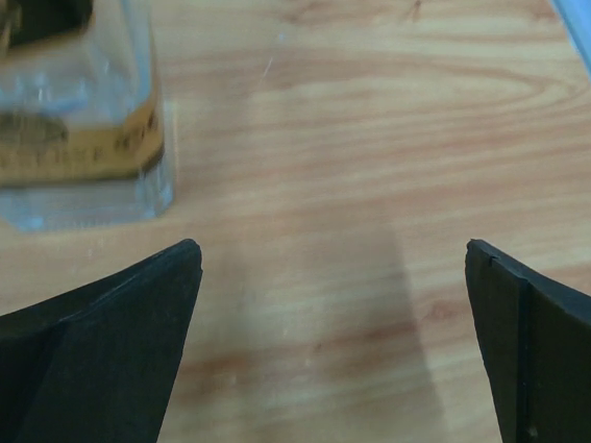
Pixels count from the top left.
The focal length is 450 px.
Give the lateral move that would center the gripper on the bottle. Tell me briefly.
Looks like 6.8 cm to the left.
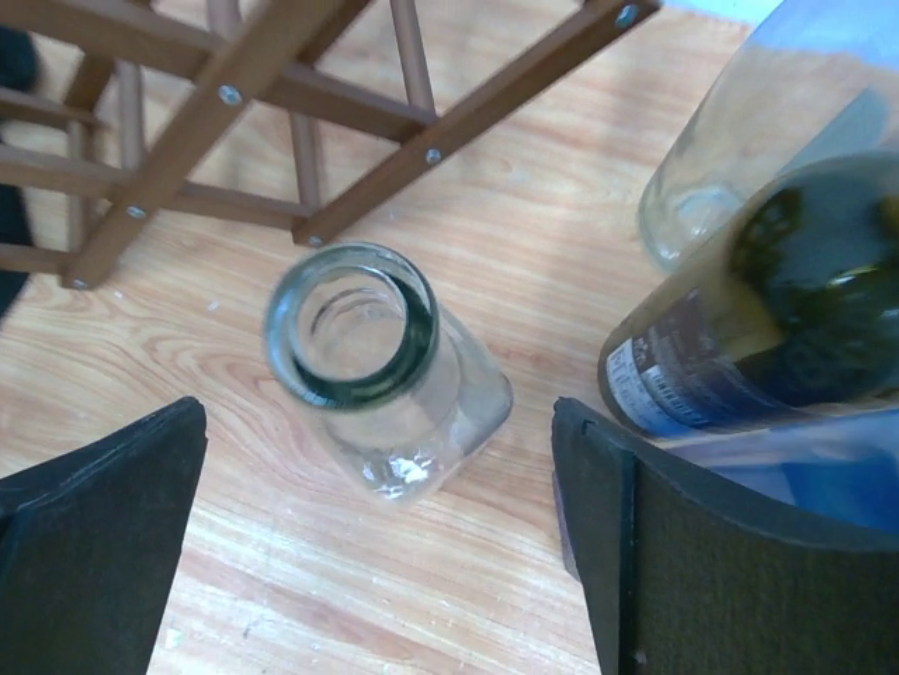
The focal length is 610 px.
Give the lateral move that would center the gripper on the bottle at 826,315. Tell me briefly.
Looks like 11.3 cm to the right.
